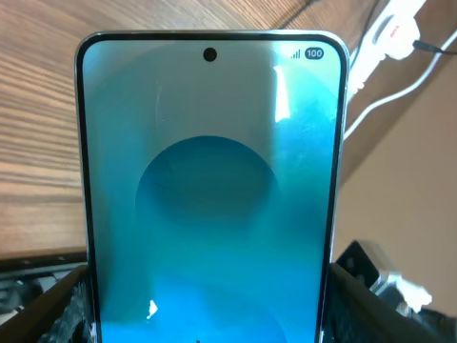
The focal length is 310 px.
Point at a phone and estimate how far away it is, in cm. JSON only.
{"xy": [212, 106], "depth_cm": 8.0}
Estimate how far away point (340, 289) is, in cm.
8.0
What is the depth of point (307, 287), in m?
0.091
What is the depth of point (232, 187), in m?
0.085
